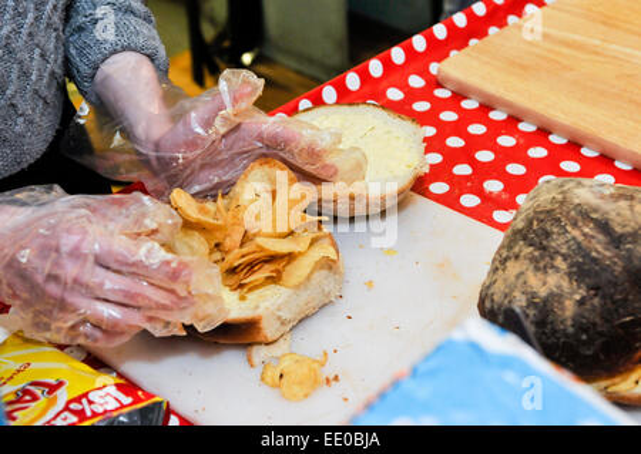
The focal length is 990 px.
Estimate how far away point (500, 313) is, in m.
0.620
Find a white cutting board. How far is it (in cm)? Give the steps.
Position in the image: (358, 339)
Edges: (173, 404), (500, 239)
Span in the image = √((500 - 173)² + (404 - 239)²) = 366 px
True span ≈ 25.5 cm
Distance from the camera = focal length × true span / span in the image = 990 × 25.5 / 366 = 69.0 cm
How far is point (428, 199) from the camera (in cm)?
79.0
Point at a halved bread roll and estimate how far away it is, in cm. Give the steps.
Position in the image: (277, 306)
Edges: (204, 339), (342, 276)
Span in the image = √((342 - 204)² + (339 - 276)²) = 152 px
True span ≈ 10.3 cm
Distance from the camera = focal length × true span / span in the image = 990 × 10.3 / 152 = 67.1 cm
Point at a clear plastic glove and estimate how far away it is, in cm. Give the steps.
Position in the image: (201, 133)
Edges: (79, 115), (363, 158)
Span in the image = √((363 - 79)² + (158 - 115)²) = 287 px
True span ≈ 21.7 cm
Distance from the camera = focal length × true span / span in the image = 990 × 21.7 / 287 = 74.9 cm
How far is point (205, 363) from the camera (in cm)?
67.2
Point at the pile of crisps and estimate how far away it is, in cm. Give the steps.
Position in the image: (255, 229)
Edges: (184, 224), (331, 238)
Span in the image = √((331 - 184)² + (238 - 224)²) = 148 px
True span ≈ 10.2 cm
Distance from the camera = focal length × true span / span in the image = 990 × 10.2 / 148 = 68.2 cm
